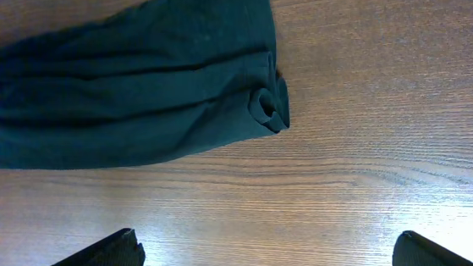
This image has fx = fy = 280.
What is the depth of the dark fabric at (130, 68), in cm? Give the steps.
Actual span ≈ 16.1 cm
Opposite edges: (120, 14), (149, 162)
Span in pixels = sqrt((149 - 120)^2 + (162 - 14)^2) = 151 px
Depth = focal length * actual span / span in pixels = 280 * 16.1 / 151 = 29.9 cm
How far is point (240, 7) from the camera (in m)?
0.259
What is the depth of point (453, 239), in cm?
25.3
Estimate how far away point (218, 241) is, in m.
0.309
